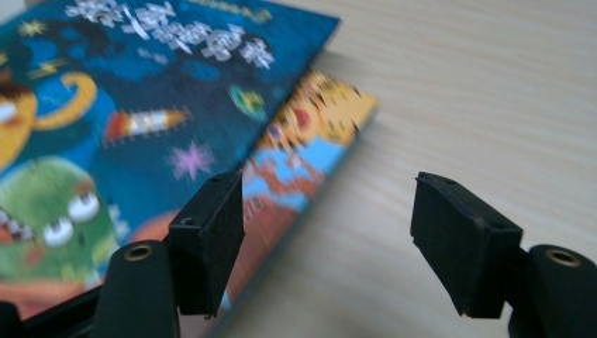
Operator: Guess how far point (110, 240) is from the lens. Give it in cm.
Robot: About 13.3 centimetres from the camera.
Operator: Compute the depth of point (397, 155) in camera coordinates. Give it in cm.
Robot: Its depth is about 19.6 centimetres.
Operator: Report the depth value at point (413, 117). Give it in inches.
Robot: It's about 8.4 inches away.
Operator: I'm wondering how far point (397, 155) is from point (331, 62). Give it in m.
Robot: It comes to 0.102 metres.
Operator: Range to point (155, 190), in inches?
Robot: Around 5.7 inches.
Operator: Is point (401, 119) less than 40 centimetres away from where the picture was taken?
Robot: Yes.
